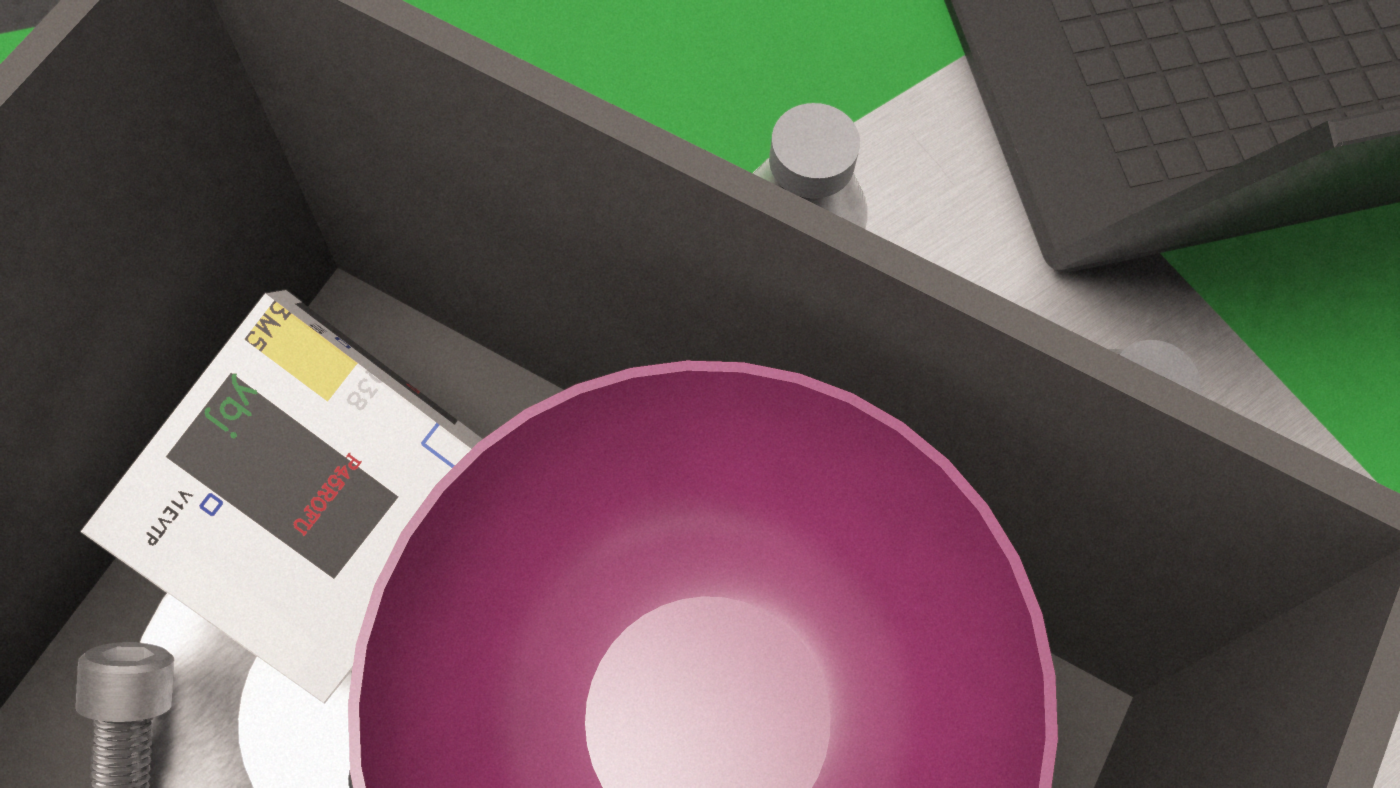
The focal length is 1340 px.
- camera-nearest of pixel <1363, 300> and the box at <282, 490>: box at <282, 490>
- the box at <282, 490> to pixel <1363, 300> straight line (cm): 47.3
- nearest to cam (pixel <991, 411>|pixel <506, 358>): pixel <991, 411>
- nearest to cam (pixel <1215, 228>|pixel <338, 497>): pixel <338, 497>
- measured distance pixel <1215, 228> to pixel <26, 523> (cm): 47.7
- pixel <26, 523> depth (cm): 47.5
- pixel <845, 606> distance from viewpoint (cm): 41.0
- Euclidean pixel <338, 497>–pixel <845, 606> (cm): 17.8
